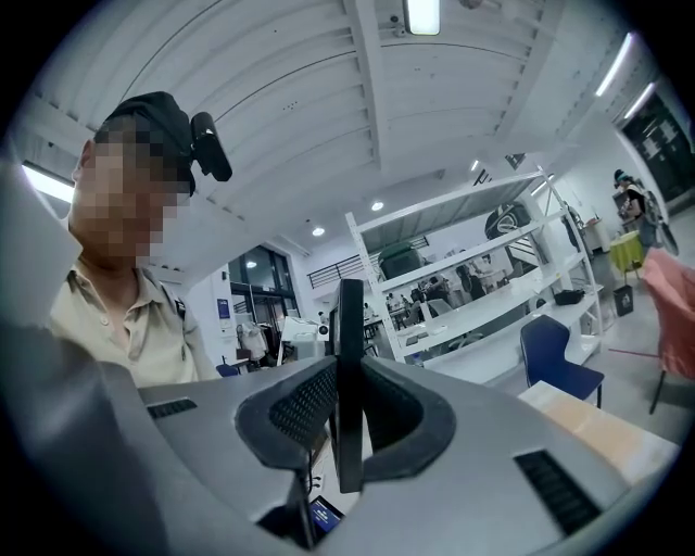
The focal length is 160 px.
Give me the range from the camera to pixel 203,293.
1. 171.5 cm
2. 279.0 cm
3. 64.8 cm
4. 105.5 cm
2
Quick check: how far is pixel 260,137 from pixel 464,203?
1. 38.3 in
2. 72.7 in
2
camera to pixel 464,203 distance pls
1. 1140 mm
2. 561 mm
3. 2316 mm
1
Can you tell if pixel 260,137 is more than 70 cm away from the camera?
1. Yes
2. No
1
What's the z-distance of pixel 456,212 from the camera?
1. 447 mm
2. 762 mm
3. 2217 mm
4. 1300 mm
4
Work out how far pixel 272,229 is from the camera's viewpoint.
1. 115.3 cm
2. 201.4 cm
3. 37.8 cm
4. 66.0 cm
2
